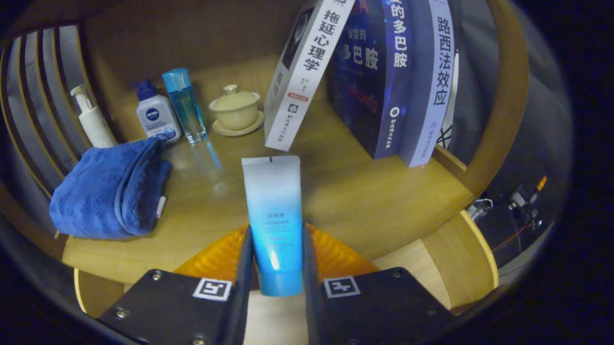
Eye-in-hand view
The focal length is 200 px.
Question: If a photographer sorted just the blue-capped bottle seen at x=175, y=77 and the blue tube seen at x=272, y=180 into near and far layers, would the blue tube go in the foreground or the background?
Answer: the foreground

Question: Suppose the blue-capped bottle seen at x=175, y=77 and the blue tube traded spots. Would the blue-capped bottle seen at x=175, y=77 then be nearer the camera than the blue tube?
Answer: yes

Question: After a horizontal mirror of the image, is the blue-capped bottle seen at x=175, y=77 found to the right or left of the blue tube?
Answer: right

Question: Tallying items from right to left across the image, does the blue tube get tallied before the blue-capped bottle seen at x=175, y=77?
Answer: yes

